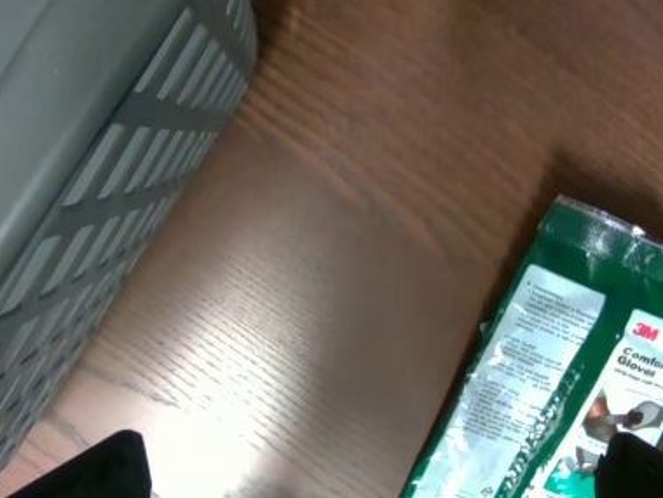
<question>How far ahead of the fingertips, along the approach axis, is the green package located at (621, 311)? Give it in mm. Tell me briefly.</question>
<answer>I'd say 224 millimetres.</answer>
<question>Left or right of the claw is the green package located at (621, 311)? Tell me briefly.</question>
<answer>right</answer>
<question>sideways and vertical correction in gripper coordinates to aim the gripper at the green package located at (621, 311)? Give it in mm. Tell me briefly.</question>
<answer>It's 153 millimetres to the right and 105 millimetres down.</answer>
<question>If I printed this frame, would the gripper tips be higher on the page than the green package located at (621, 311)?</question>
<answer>No.</answer>
